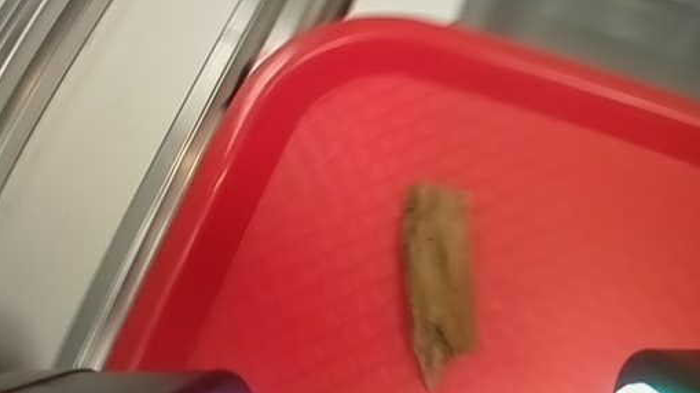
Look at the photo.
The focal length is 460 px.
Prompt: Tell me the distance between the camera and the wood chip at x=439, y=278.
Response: I'd estimate 6 inches.

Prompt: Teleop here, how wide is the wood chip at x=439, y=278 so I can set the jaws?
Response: 1 inch, roughly.

